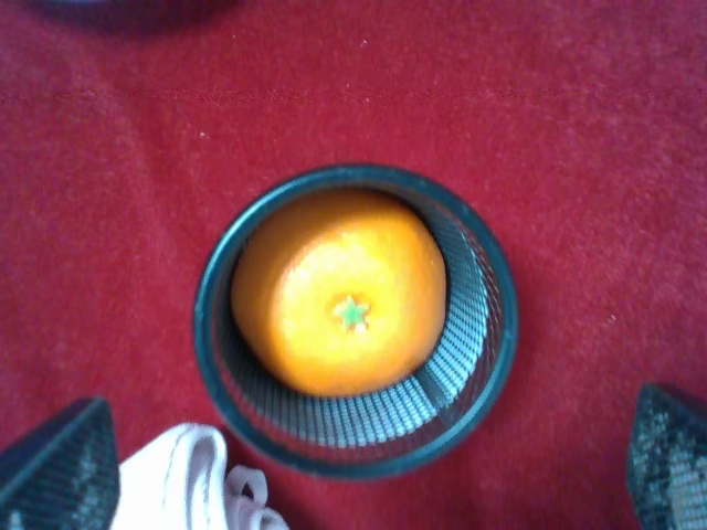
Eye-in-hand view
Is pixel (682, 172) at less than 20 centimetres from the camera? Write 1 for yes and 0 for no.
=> 0
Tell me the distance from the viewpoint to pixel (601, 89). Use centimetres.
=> 28.1 centimetres.
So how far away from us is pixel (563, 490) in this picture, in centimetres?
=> 30.3 centimetres.
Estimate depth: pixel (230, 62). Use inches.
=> 10.3 inches.
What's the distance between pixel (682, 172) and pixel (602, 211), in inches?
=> 1.5 inches.
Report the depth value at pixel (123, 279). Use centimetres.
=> 26.6 centimetres.
